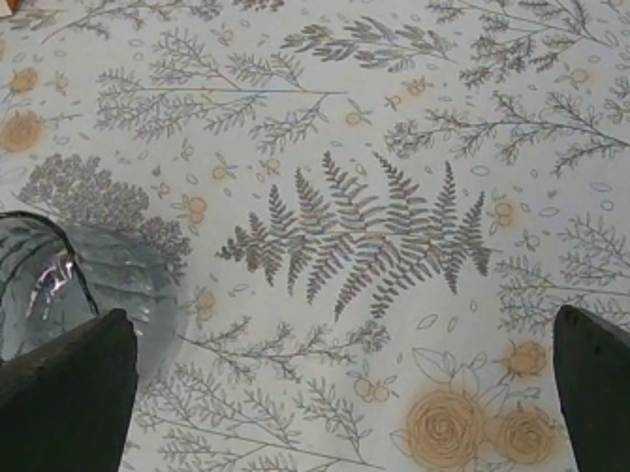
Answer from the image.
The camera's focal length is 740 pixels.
**Check if point (111, 264) is closer to camera than point (209, 132). Yes or no?**
Yes

**Depth reading at point (407, 190)?**
42.5 cm

**dist point (111, 264) to point (247, 266)?**
8.1 cm

